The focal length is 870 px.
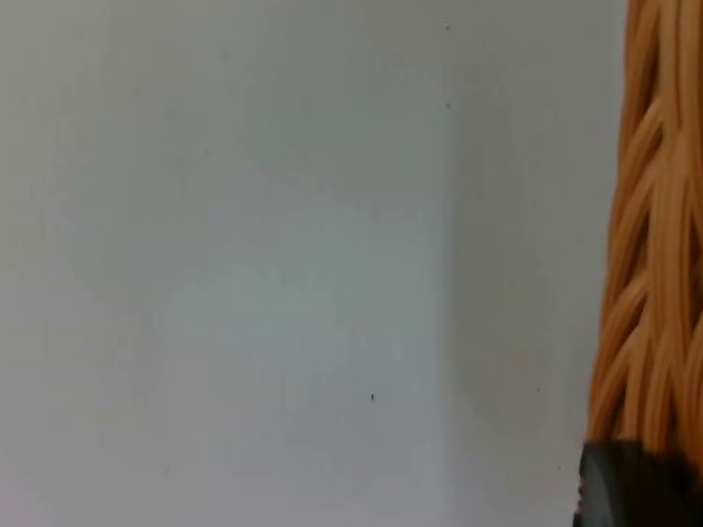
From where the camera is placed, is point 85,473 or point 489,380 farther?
point 489,380

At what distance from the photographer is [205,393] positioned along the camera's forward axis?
0.25m

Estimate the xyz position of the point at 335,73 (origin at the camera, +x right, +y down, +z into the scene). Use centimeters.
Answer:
(-0.5, -5.4, 24.8)

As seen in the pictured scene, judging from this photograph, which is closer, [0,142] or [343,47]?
[0,142]

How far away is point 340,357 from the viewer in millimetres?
266

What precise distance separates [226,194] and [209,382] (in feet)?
0.17

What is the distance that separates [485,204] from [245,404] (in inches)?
3.87

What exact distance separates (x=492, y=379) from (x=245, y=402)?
3.48 inches

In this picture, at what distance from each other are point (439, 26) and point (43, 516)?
6.96 inches

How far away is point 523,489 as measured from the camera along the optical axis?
31.1 cm

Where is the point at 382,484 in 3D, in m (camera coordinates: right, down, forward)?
(0.010, 0.071, 0.282)

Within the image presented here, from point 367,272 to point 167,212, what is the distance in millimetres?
65

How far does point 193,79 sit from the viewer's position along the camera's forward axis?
0.23m

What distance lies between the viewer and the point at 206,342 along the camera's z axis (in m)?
0.24

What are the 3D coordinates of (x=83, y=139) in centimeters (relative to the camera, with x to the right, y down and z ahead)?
(-6.7, -3.1, 21.9)

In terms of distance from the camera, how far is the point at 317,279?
0.844ft

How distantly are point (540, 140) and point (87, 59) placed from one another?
0.14m

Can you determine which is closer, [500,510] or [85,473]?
[85,473]

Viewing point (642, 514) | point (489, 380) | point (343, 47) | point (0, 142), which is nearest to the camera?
point (642, 514)

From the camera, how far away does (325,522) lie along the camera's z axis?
275 mm

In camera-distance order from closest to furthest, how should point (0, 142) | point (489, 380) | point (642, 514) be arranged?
1. point (642, 514)
2. point (0, 142)
3. point (489, 380)

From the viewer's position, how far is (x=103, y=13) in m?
0.22

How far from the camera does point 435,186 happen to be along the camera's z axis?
270mm
